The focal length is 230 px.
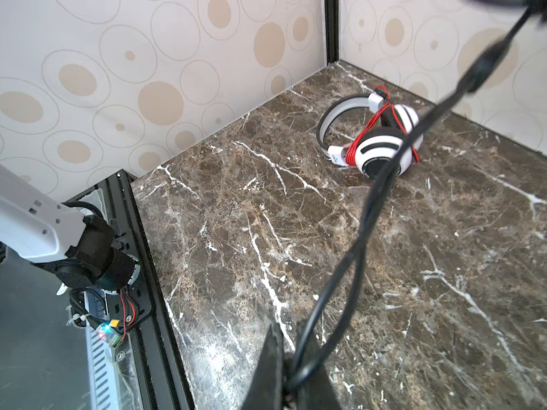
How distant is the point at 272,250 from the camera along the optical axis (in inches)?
16.64

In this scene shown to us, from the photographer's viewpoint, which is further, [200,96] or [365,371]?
[200,96]

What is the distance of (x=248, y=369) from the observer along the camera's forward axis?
1.100ft

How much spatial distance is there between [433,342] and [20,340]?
682 mm

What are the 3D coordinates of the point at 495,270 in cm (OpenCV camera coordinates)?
(33.2, 9.2, 31.8)

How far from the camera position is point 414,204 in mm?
403

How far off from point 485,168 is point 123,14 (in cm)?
76.1

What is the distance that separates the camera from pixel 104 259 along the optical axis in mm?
389

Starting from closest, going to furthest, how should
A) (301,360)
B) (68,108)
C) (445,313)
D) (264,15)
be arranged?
(301,360) < (445,313) < (68,108) < (264,15)

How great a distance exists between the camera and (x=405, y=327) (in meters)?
0.31

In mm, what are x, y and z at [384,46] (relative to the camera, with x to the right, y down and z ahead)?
(302, -404, 597)

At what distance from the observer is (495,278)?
0.31 m

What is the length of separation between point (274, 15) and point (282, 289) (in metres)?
0.65

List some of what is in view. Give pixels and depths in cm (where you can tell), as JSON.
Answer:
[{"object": "black cord", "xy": [372, 213]}, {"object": "white headphones", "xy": [382, 152], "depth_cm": 37.7}]

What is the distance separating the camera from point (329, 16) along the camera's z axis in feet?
2.20

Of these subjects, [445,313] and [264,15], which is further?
[264,15]

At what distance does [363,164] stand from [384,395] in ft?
1.05

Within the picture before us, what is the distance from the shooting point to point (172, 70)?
0.58m
